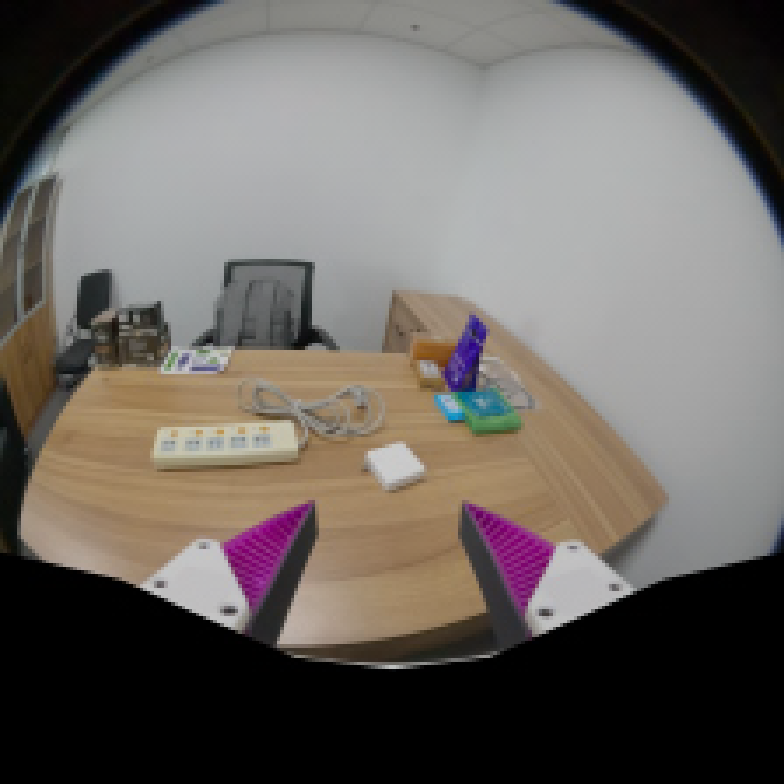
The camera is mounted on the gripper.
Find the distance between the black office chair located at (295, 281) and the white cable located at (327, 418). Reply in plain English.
Straight-line distance, the black office chair located at (295, 281) to the white cable located at (327, 418): 34.9 inches.
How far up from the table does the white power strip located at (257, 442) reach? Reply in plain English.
The white power strip located at (257, 442) stands 1.4 inches high.
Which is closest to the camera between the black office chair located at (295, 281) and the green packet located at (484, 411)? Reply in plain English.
Between the black office chair located at (295, 281) and the green packet located at (484, 411), the one that comes first in depth is the green packet.
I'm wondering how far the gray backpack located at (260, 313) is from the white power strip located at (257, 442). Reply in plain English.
From the white power strip located at (257, 442) to the gray backpack located at (260, 313) it is 31.3 inches.
